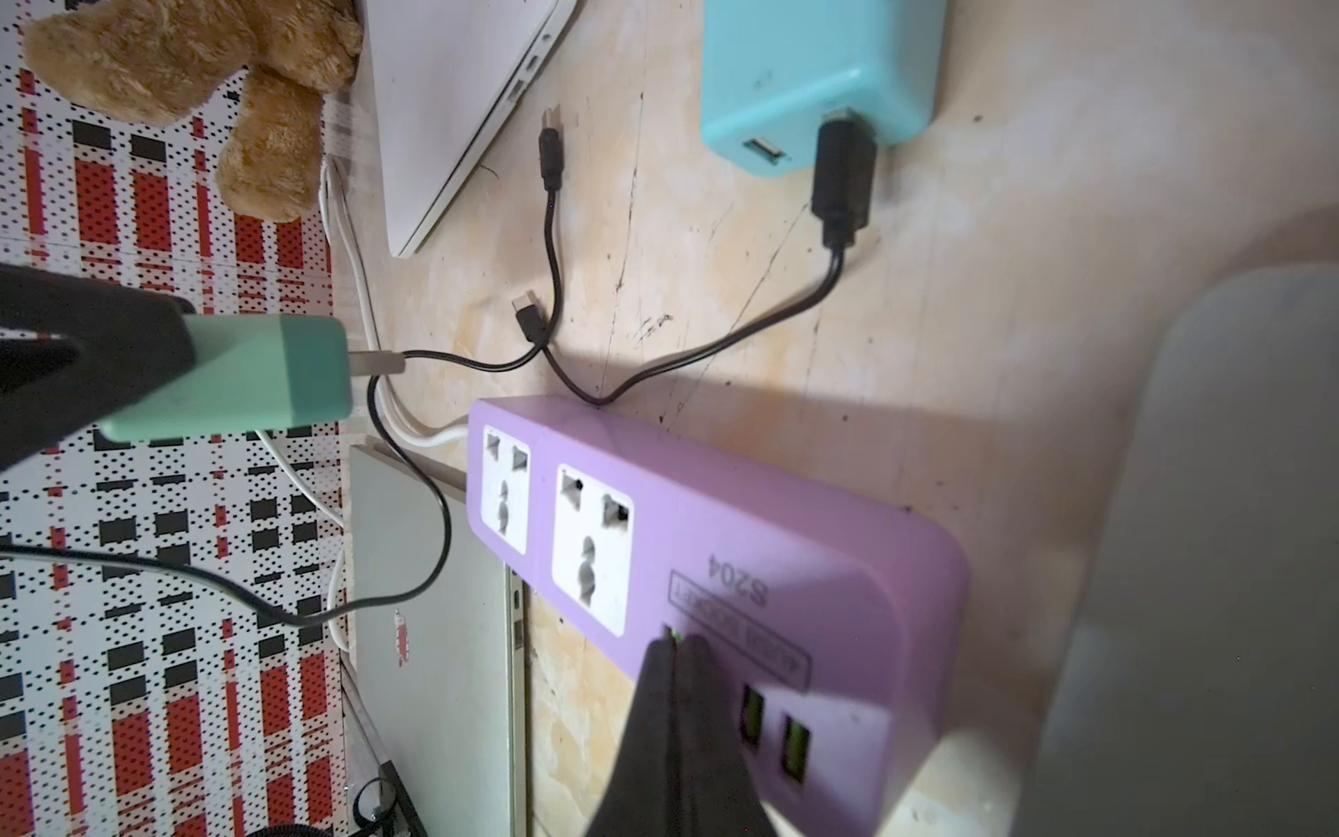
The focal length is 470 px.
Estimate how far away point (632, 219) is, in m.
0.152
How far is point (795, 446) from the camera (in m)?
0.114
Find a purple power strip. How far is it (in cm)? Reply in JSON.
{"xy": [820, 585], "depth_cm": 7.6}
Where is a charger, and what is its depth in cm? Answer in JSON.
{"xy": [802, 62], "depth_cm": 8.1}
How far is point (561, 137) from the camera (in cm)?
17.9
